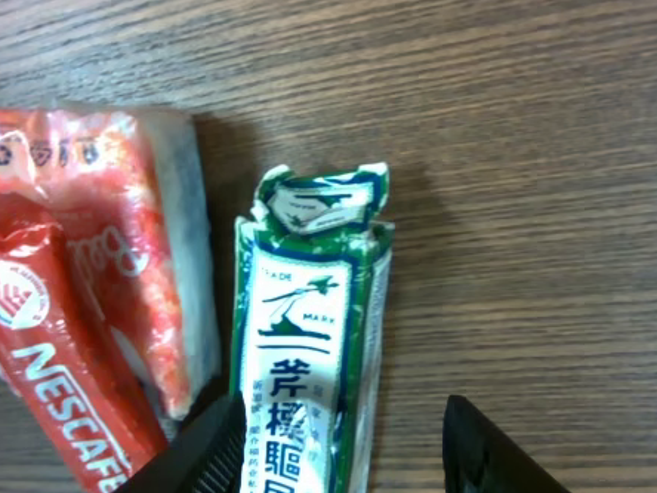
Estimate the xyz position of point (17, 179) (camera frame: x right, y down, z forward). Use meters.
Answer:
(-0.070, -0.015, 0.109)

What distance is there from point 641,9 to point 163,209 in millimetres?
112

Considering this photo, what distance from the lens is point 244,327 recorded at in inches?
4.05

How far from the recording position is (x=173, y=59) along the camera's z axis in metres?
0.125

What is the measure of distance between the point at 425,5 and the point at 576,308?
0.264 ft

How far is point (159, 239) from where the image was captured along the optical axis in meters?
0.107

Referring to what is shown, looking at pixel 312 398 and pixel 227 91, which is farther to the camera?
pixel 227 91

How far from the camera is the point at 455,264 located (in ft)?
0.391

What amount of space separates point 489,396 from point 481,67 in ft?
0.269

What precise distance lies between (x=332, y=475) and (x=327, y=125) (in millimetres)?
82

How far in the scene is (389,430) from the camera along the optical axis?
0.132 m

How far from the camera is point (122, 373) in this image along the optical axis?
11.3 centimetres

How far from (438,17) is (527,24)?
2.0 cm

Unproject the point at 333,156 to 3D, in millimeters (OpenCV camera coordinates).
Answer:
(1, -23, 120)

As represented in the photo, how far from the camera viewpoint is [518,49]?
0.348 ft

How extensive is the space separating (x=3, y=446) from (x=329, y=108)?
158 mm

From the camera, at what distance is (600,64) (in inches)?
4.05

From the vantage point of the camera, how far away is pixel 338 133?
119 millimetres

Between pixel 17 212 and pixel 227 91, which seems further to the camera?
pixel 227 91

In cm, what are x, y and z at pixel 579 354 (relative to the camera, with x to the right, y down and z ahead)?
(6.2, 2.7, 11.7)
